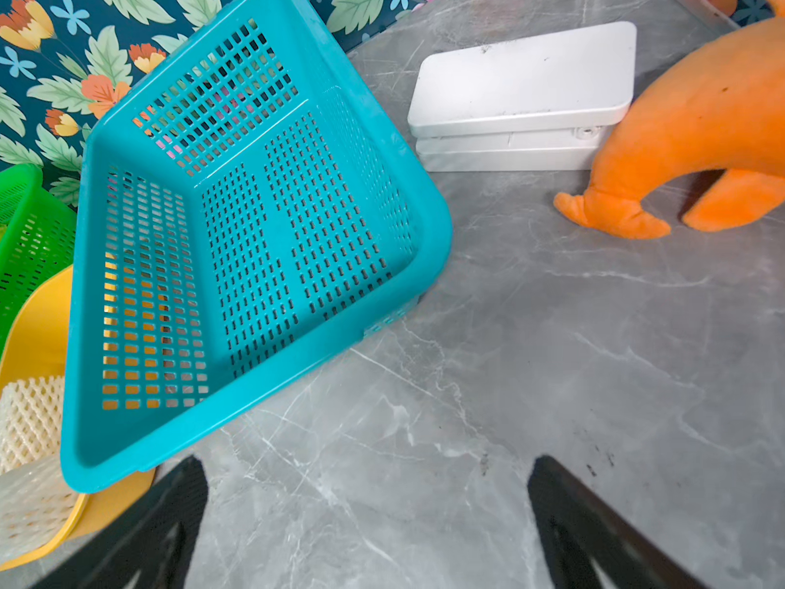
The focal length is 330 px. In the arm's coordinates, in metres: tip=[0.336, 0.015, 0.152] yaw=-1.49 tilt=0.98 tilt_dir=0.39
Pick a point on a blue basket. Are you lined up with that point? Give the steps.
Blue basket: pixel (432, 240)
Spot straight below the gripper: (450, 465)
Offset right in the image ≈ 0.021 m (measured parallel to the ground, though from here the point appears left of the landing spot)
Offset up in the image ≈ 0.091 m
Image right, in the arm's axes = (cos(yaw), sin(yaw)) = (cos(-1.49), sin(-1.49)) = (0.081, -0.997)
Image up, in the arm's axes = (-sin(yaw), cos(yaw)) = (0.997, 0.081)
Move = offset right × image right + offset up × image up = 0.021 × (0.081, -0.997) + 0.091 × (0.997, 0.081) = (0.092, -0.014) m
Target = tip + move = (0.336, 0.015) + (0.092, -0.014) = (0.428, 0.001) m
Length of the move = √(0.092² + (-0.014)²) = 0.093 m
Lined up (within 0.02 m)? 0.093 ≥ 0.02, so no
